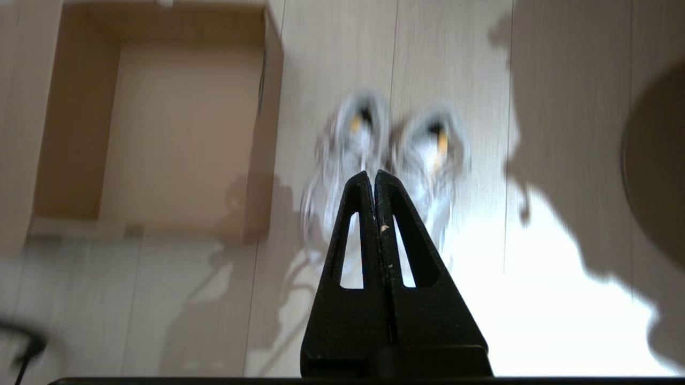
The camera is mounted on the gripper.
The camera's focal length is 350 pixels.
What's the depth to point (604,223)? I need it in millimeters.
About 559 millimeters

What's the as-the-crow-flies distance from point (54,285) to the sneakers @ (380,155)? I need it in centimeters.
About 60.3 centimeters

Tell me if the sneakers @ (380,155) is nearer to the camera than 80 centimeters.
Yep

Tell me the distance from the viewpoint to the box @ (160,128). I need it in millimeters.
About 613 millimeters

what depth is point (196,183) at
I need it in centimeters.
About 59.9 centimeters

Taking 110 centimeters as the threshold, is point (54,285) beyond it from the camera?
Nope

